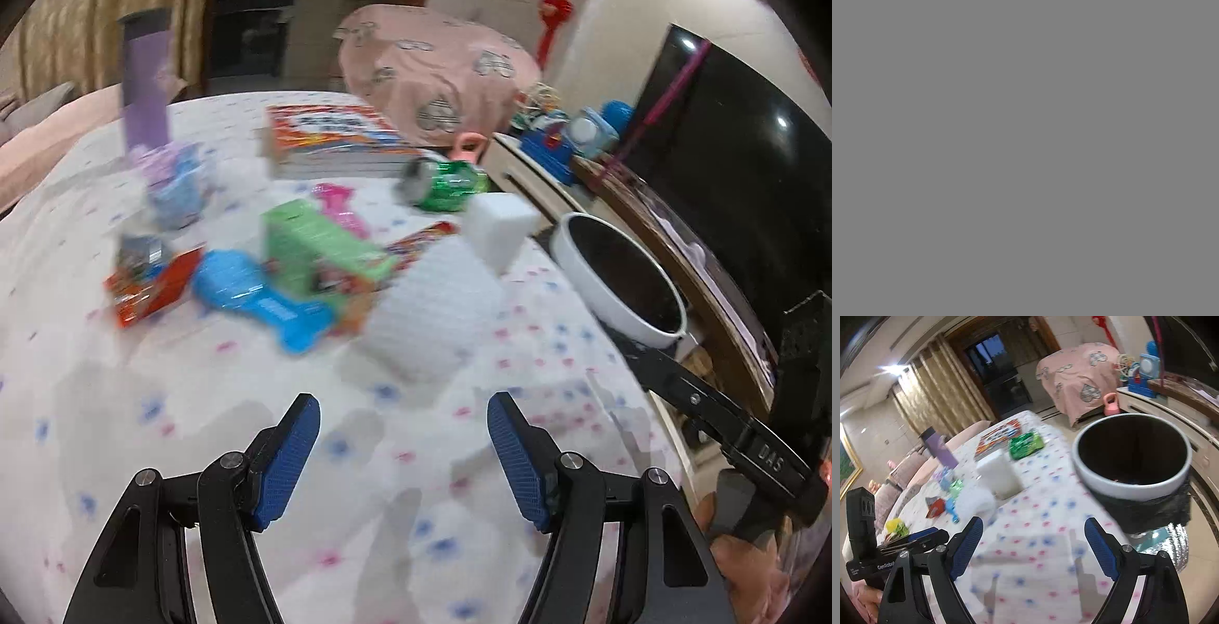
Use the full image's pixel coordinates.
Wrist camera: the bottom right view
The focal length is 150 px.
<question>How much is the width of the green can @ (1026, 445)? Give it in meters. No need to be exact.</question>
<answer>0.08 m</answer>
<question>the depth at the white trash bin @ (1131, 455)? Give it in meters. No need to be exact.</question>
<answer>0.27 m</answer>
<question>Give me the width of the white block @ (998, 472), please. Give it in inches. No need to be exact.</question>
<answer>2 in</answer>
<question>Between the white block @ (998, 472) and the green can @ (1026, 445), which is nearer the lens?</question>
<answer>The white block</answer>
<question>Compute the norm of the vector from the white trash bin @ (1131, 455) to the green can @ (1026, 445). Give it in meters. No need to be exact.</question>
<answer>0.24 m</answer>
